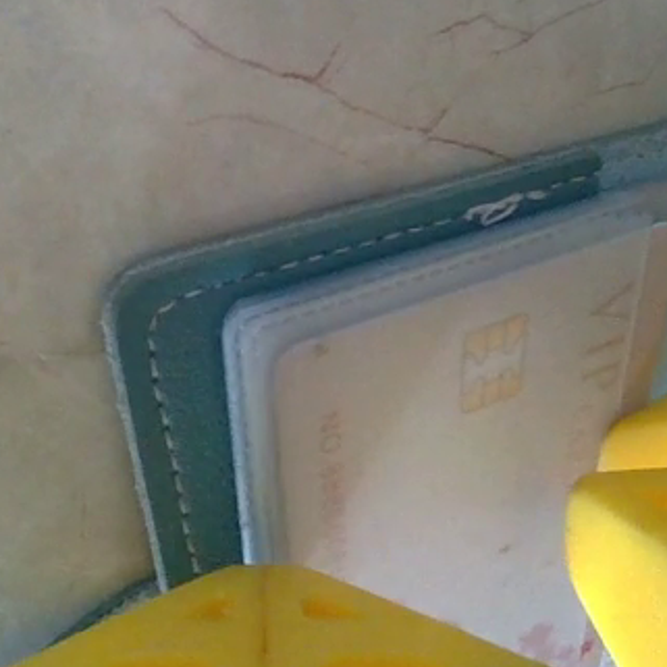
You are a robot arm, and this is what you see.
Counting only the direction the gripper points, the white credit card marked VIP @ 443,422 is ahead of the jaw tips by 0.008 m.
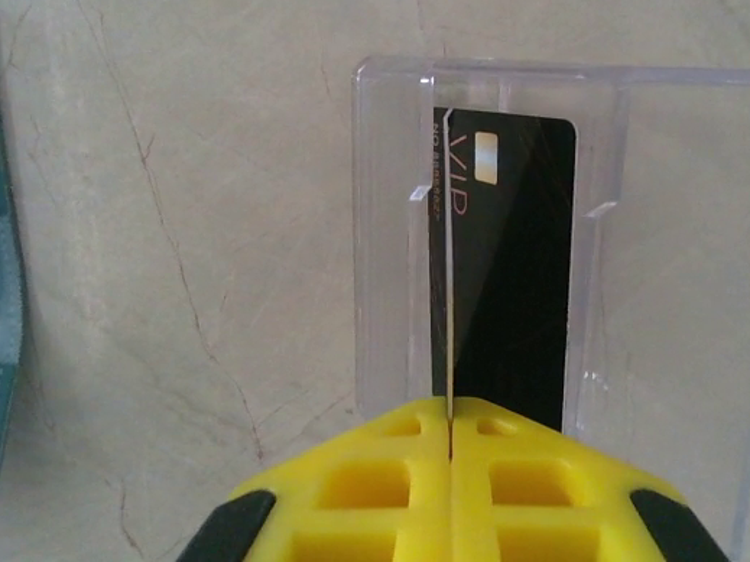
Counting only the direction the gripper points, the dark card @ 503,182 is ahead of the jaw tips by 0.040 m.
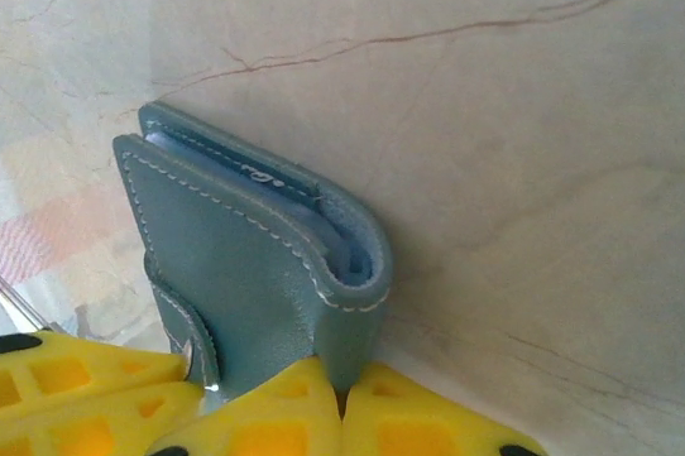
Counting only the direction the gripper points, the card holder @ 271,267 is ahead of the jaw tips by 0.007 m.
